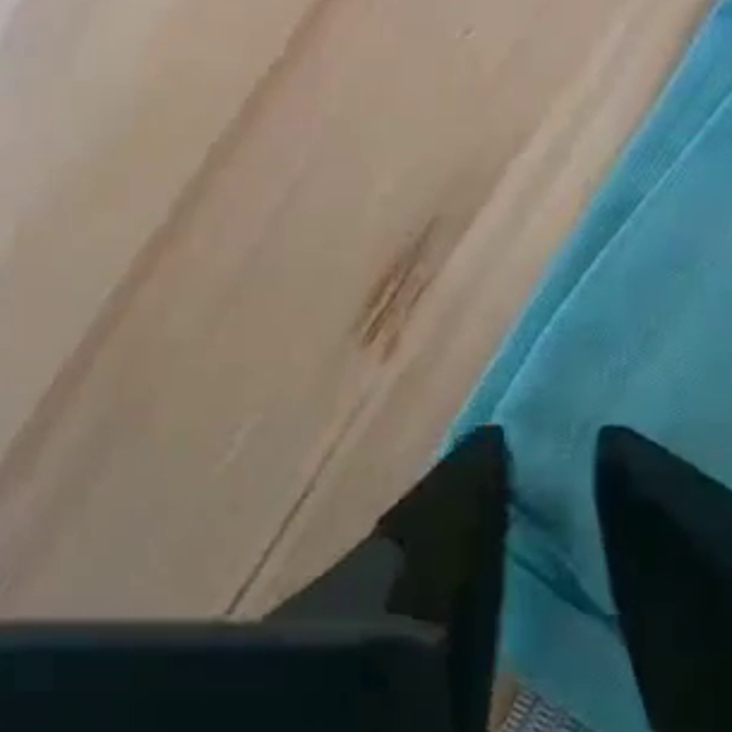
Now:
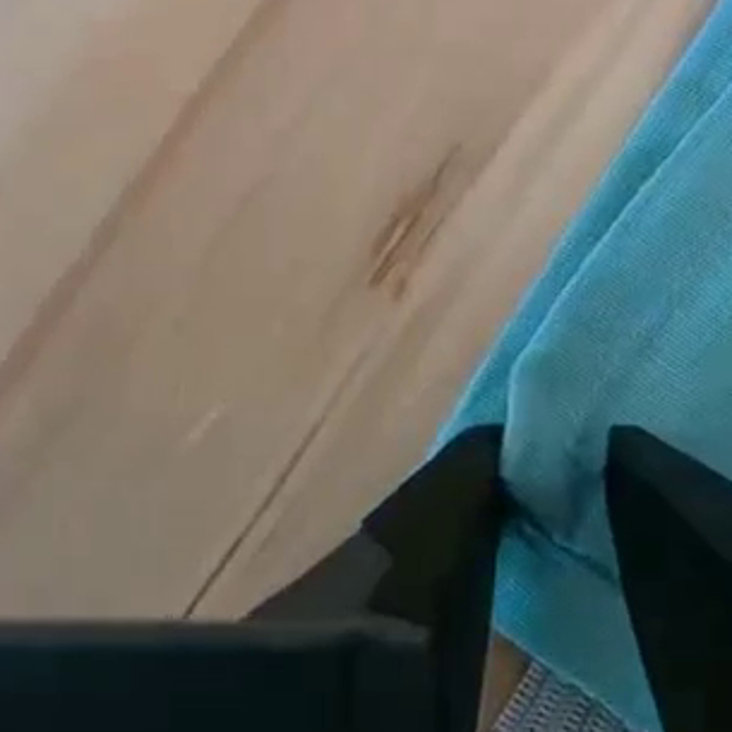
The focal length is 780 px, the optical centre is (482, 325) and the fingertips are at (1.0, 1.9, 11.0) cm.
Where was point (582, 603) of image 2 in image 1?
[573, 634]
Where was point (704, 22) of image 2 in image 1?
[662, 92]
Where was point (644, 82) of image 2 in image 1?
[609, 149]
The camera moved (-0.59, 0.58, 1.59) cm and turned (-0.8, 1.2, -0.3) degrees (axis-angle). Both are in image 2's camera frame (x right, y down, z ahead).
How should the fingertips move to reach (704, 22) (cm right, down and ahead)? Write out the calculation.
In image 1: (662, 92)
Lens distortion: small
Without the rotation = (662, 92) rotated by (0.8, -1.2, 0.3) degrees = (647, 82)
Disparity in y = 82 - 22 = 60 px
Pixels from centre = 82 - 325 = -243 px
Depth = (focal length * move down - pixels from centre * move ahead) / disparity = (780 * 0.58 - (-243) * 1.59) / 60 = (452.4 - (-386.37)) / 60 = 838.77 / 60 = 14.0 cm
Right of the camera = (x - centre x) * depth / focal length = (704 - 482) * 14.0 / 780 = 4.0 cm
Down from the camera = (y - centre y) * depth / focal length = (22 - 325) * 14.0 / 780 = -5.4 cm
From the fingertips = (right, down, depth) - fingertips = (4.0, -5.4, 14.0) - (1.0, 1.9, 11.0) = (3.0, -7.3, 3.0) cm
Would the fingertips close on that exact spot? no
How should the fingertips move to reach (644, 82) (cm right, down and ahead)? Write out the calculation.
In image 1: (609, 149)
Lens distortion: small
Without the rotation = (609, 149) rotated by (0.8, -1.2, 0.3) degrees = (594, 139)
Disparity in y = 139 - 82 = 57 px
Pixels from centre = 139 - 325 = -186 px
Depth = (focal length * move down - pixels from centre * move ahead) / disparity = (780 * 0.58 - (-186) * 1.59) / 57 = (452.4 - (-295.74)) / 57 = 748.14 / 57 = 13.1 cm
Right of the camera = (x - centre x) * depth / focal length = (644 - 482) * 13.1 / 780 = 2.7 cm
Down from the camera = (y - centre y) * depth / focal length = (82 - 325) * 13.1 / 780 = -4.1 cm
From the fingertips = (right, down, depth) - fingertips = (2.7, -4.1, 13.1) - (1.0, 1.9, 11.0) = (1.7, -6.0, 2.1) cm
Would the fingertips close on that exact spot? no
